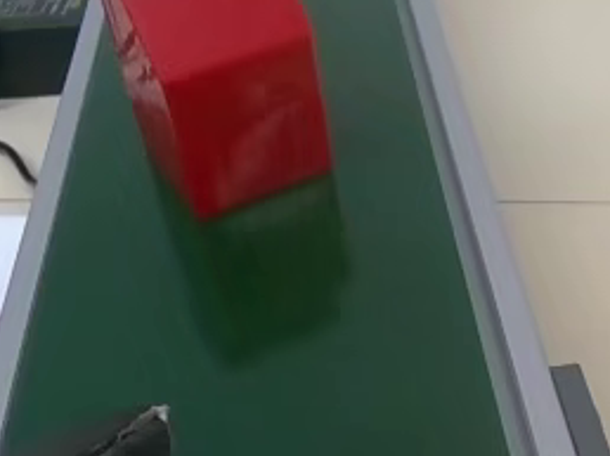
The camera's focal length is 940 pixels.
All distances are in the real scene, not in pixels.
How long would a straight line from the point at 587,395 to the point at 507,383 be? 1.4 cm
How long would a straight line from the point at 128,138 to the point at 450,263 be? 9.4 cm
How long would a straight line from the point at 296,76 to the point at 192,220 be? 3.8 cm
